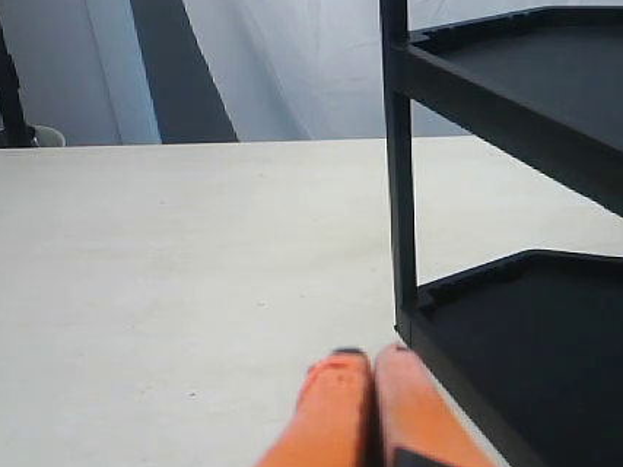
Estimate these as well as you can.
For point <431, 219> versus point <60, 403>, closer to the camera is point <60, 403>.
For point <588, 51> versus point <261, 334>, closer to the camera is point <588, 51>.
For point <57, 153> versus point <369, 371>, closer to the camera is point <369, 371>.
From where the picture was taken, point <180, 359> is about 451 millimetres away.
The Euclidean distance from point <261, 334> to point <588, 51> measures 258 millimetres.
